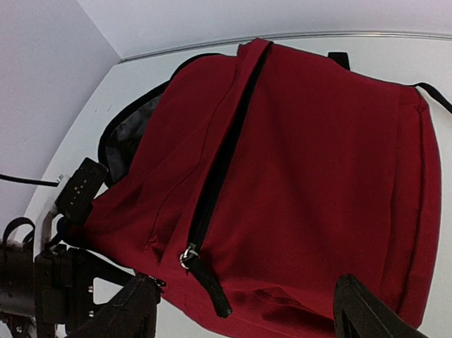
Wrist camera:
### In a mirror-image copy of this picture, where would the black zip at <219, 167> be relative to the thin black strap at <442, 102>: right or left?
A. left
B. right
B

### A list of the two items meant to run from left to right was accidentally written right to left. Which item heads that mistaken list, the thin black strap at <442, 102> or the black zip at <219, 167>?
A. the thin black strap
B. the black zip
A

